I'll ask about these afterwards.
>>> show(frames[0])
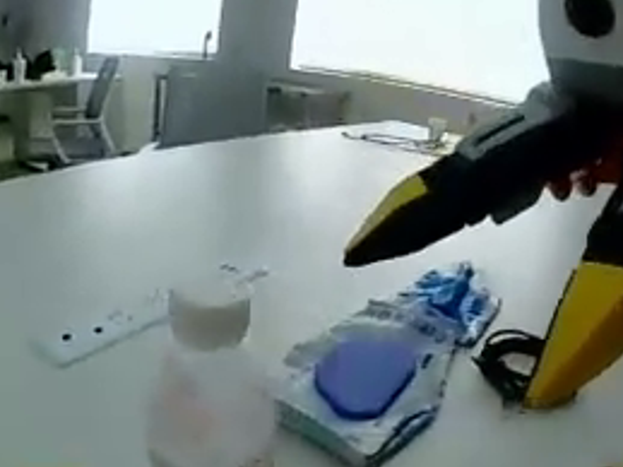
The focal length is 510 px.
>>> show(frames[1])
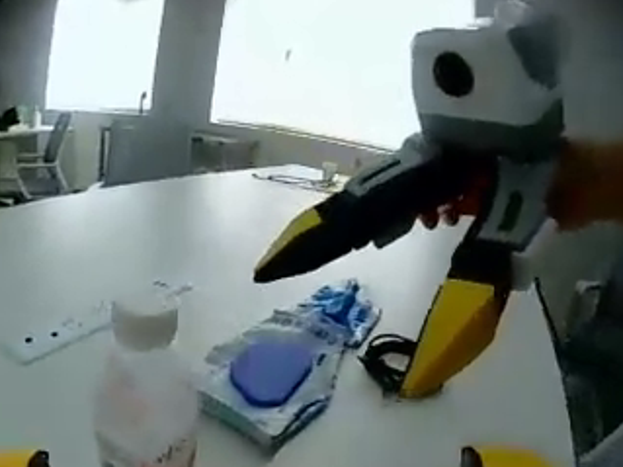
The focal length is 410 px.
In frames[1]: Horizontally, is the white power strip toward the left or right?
Left
